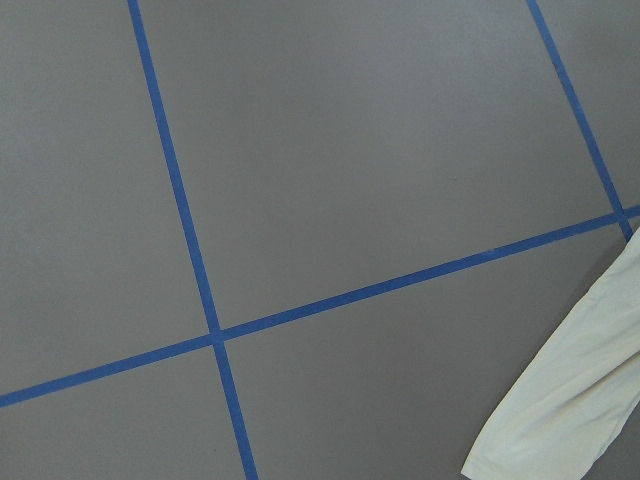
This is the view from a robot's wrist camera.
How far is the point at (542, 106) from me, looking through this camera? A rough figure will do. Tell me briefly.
About 464mm.
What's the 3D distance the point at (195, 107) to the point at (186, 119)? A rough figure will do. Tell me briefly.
Just about 15mm.
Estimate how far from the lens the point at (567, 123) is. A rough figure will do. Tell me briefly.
Close to 461mm.
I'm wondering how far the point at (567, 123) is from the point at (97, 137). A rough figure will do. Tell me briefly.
Straight line: 460mm.
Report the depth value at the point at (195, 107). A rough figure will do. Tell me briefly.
454mm or so.
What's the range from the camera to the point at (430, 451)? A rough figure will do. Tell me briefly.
I'd say 404mm.
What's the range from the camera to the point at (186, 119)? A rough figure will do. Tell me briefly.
The camera is 451mm from the point at (186, 119).
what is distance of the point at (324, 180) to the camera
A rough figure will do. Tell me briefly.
Its depth is about 444mm.
